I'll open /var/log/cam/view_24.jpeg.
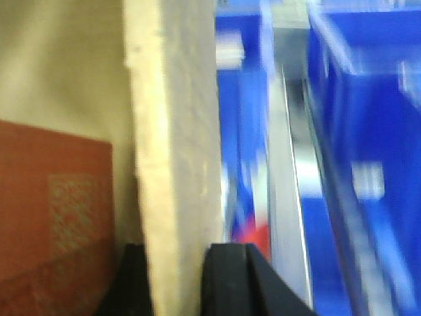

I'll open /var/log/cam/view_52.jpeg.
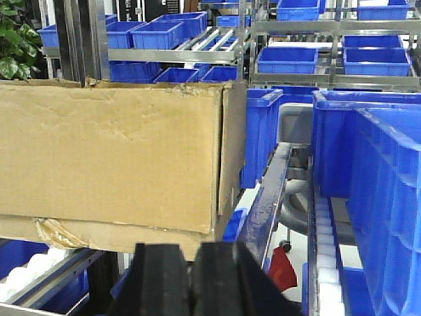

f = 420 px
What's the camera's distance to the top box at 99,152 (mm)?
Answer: 452 mm
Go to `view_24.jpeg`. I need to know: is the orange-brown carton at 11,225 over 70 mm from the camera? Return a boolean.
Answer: true
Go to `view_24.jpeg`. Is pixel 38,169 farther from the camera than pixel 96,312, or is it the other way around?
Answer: pixel 38,169
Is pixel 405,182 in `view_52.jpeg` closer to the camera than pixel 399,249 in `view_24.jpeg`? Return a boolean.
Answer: true
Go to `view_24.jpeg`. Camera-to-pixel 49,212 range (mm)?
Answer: 137 mm
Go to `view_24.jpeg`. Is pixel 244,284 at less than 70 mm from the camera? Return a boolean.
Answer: false
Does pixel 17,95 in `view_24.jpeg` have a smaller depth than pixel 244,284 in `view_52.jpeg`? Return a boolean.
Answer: false
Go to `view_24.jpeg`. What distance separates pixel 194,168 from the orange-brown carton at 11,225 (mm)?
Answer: 58 mm
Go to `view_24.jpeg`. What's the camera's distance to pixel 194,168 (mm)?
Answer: 94 mm
